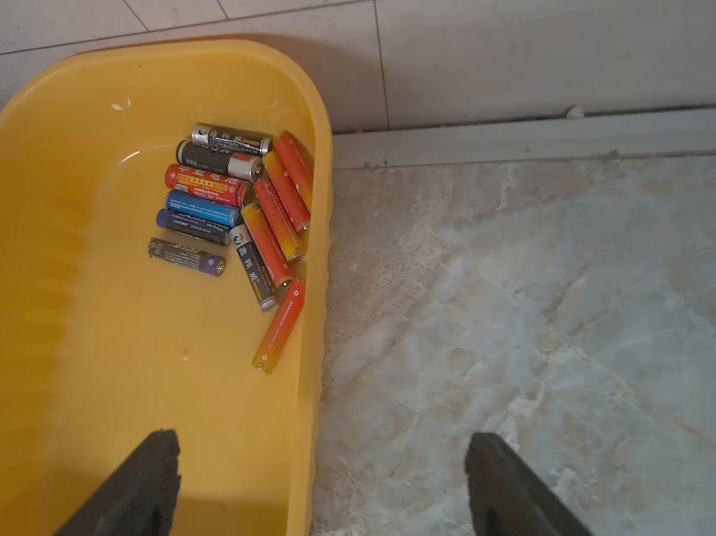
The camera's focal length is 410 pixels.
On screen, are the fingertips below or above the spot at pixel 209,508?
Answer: Above.
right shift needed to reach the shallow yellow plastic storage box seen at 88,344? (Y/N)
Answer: N.
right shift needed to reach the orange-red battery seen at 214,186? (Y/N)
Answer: N.
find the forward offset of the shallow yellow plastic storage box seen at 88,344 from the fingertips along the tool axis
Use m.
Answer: 0.113 m.
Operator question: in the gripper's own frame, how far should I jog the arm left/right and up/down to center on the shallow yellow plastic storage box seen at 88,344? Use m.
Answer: 0.132 m to the left and 0.077 m down.
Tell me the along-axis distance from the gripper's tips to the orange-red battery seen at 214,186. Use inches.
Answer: 5.7 in.
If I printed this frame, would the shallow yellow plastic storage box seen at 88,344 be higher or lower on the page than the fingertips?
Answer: Higher.
